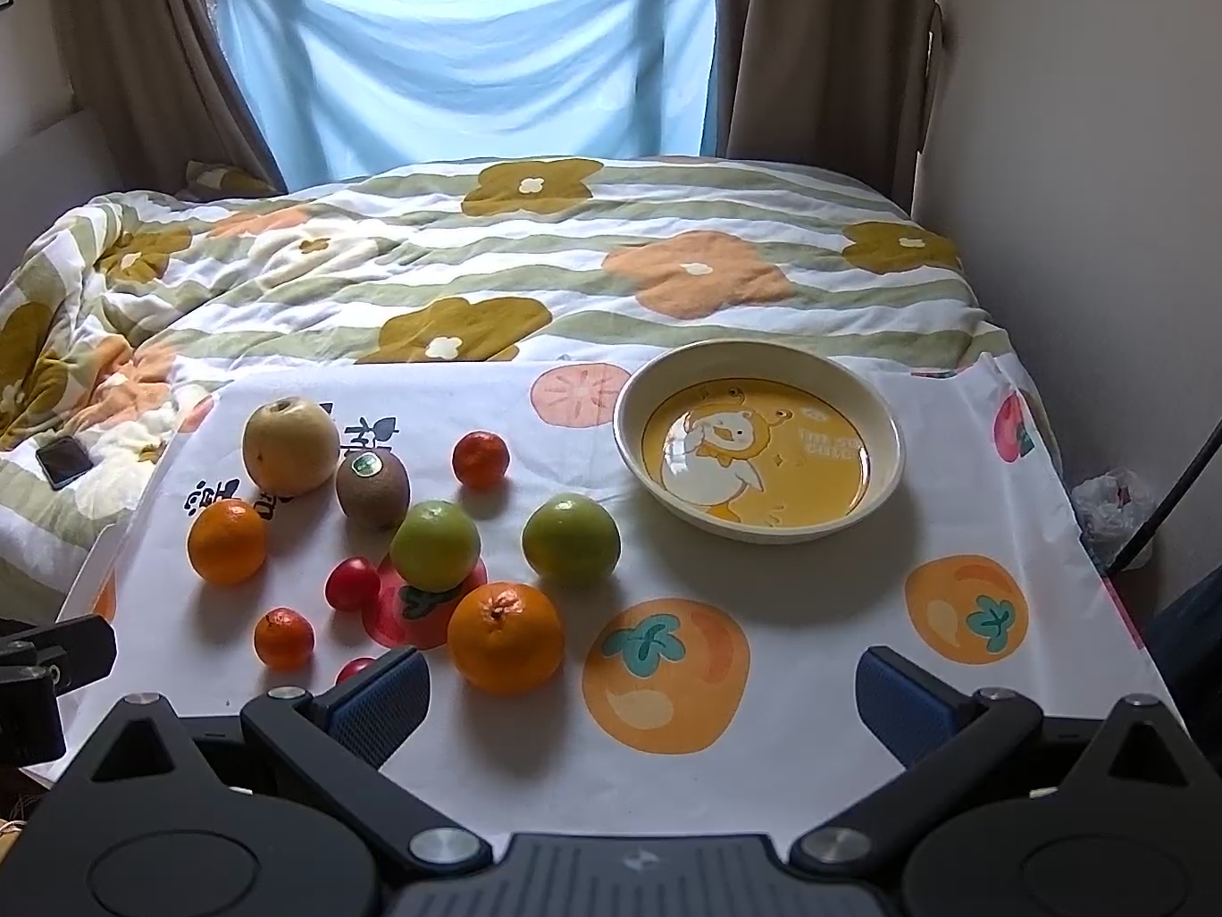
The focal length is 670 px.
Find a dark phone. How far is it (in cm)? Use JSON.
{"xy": [65, 459], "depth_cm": 73.5}
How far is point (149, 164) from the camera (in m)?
1.32
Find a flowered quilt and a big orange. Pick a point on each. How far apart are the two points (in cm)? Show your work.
Flowered quilt: pixel (139, 302), depth ≈ 94.2 cm
Big orange: pixel (506, 633), depth ≈ 32.0 cm
Gap in the image plane ≈ 95.8 cm
Depth gap = 94.2 - 32.0 = 62.2 cm
Distance = √(gap in the image plane² + depth gap²) = √(95.8² + 62.2²) = 114.2 cm
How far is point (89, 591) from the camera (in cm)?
34.1
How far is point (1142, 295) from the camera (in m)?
0.75
